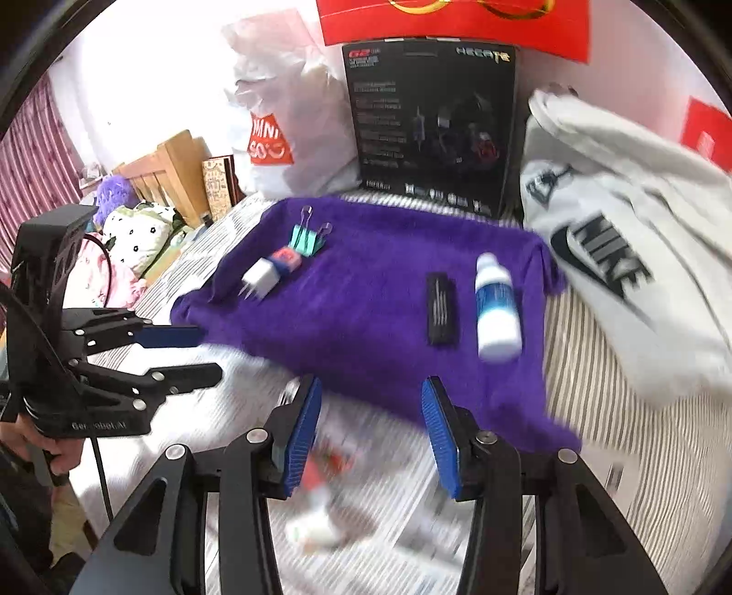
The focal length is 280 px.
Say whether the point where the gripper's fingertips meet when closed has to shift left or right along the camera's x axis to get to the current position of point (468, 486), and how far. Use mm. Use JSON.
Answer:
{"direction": "right", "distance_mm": 24}

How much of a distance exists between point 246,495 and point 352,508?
0.486 ft

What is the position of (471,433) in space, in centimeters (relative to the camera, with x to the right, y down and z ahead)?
(3.1, 3.8, 7.9)

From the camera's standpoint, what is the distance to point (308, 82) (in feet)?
0.868

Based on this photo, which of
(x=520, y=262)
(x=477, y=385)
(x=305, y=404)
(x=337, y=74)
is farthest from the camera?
(x=337, y=74)

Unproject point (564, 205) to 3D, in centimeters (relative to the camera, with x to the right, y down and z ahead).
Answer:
(19.8, -11.0, 22.5)

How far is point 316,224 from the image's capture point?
351mm

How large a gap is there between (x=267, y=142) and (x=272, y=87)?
0.275 feet

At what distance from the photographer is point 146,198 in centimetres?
111.2

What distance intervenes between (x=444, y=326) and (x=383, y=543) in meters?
0.178

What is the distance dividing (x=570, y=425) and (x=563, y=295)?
5.60 inches

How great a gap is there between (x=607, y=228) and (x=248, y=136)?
1.536 ft

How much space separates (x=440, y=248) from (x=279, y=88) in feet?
0.917

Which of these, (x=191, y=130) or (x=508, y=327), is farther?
(x=191, y=130)

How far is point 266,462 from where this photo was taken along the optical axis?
0.068 m

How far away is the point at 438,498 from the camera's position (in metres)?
0.162

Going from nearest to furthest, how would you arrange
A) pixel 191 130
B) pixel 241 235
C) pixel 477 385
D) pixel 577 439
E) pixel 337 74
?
1. pixel 577 439
2. pixel 477 385
3. pixel 337 74
4. pixel 241 235
5. pixel 191 130

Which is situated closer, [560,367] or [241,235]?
[560,367]

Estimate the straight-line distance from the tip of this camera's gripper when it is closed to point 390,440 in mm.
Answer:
89

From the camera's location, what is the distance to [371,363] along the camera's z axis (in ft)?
0.758

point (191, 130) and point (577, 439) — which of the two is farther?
point (191, 130)

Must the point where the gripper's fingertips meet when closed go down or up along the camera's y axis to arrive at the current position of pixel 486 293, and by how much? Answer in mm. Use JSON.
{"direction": "up", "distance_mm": 52}

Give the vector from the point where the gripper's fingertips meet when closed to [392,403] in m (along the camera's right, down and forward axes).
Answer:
(0.013, 0.027, 0.058)

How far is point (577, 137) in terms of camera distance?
0.169 m

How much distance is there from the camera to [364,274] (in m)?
0.294

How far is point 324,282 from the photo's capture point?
0.963 ft

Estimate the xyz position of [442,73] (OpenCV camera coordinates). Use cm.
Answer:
(7.7, -26.1, 21.9)
